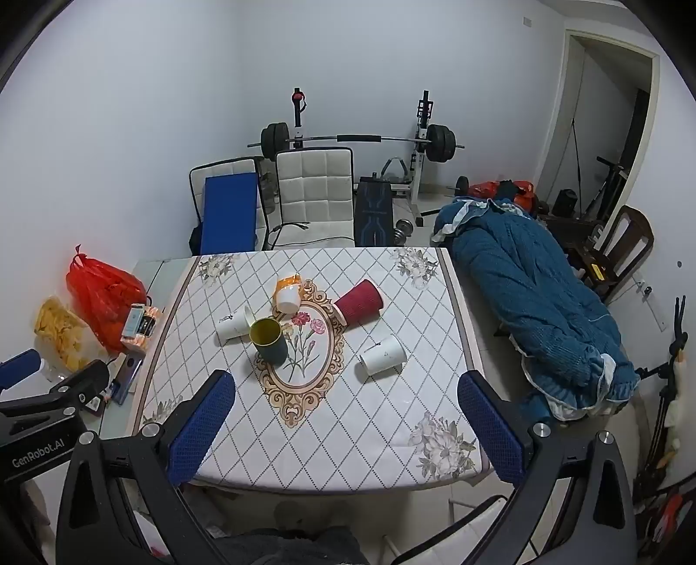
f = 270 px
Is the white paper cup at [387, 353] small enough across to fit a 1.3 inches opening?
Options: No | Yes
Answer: No
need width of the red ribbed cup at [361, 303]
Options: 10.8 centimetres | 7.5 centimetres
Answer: 7.5 centimetres
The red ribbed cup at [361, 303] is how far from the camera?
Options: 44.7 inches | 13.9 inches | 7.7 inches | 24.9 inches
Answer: 24.9 inches
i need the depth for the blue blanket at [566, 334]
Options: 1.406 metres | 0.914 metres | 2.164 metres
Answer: 0.914 metres
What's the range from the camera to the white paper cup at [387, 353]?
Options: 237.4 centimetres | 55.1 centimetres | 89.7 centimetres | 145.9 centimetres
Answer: 55.1 centimetres
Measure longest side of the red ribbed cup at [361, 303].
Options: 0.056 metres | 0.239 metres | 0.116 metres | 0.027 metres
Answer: 0.116 metres
